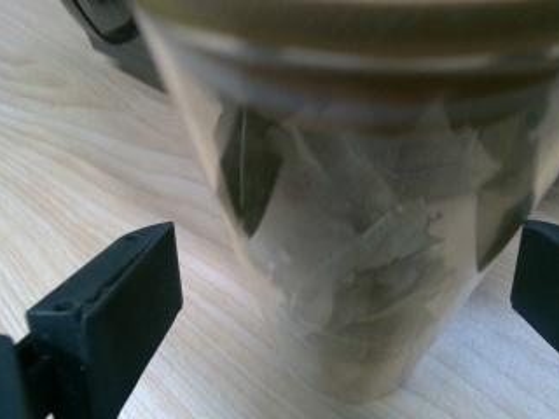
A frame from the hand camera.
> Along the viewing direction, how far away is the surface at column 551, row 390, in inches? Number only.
5.5
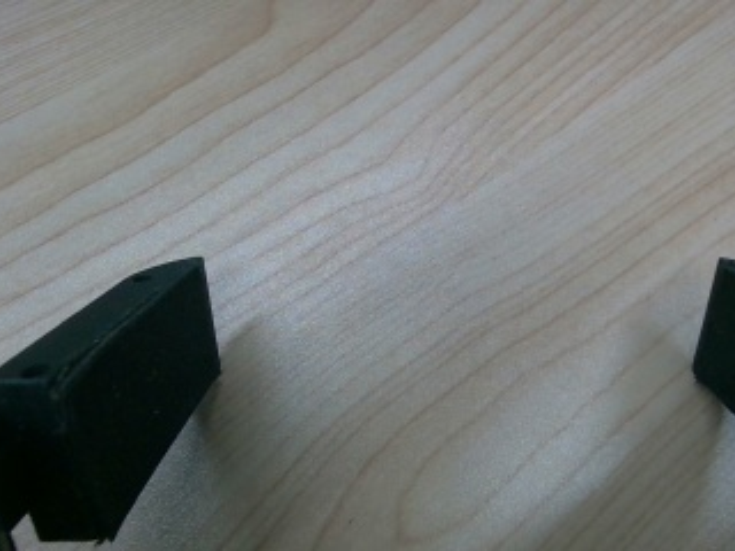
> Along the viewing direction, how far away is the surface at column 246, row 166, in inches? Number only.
4.7
